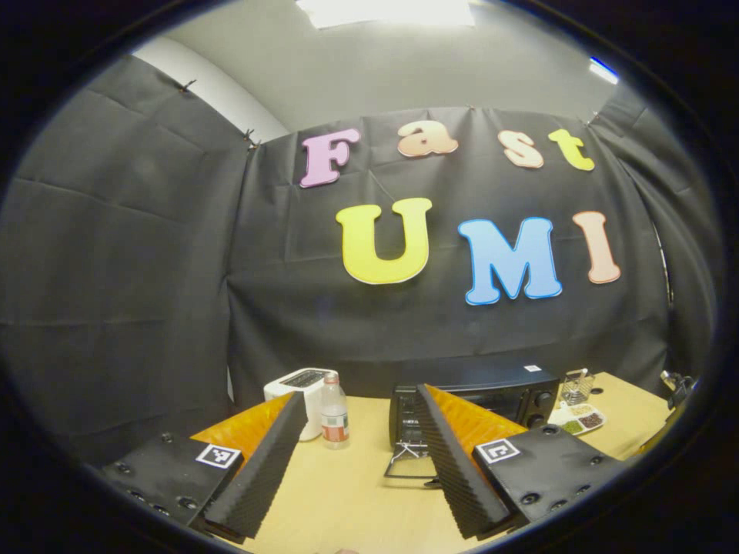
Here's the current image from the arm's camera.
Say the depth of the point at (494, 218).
78.0 cm
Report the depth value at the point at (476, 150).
84.1 cm
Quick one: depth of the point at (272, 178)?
105.9 cm
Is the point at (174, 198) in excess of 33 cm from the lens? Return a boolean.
True
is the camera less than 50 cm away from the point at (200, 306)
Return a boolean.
False
